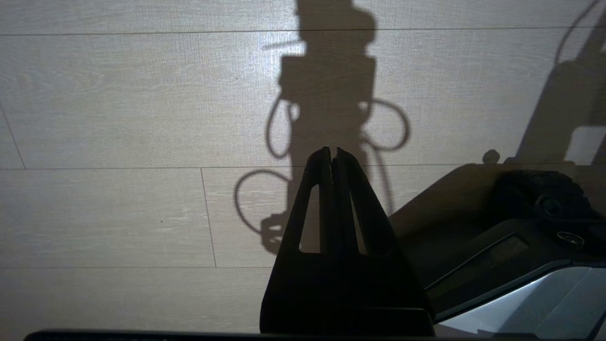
true distance point (261, 134) to point (239, 230): 178 mm
point (172, 164) to point (536, 65) straight line: 558 mm
point (117, 47) distance from viewpoint: 438 mm
point (344, 37) to point (12, 69) straight line: 474 mm
range offset point (172, 164) behind point (344, 37): 69 mm
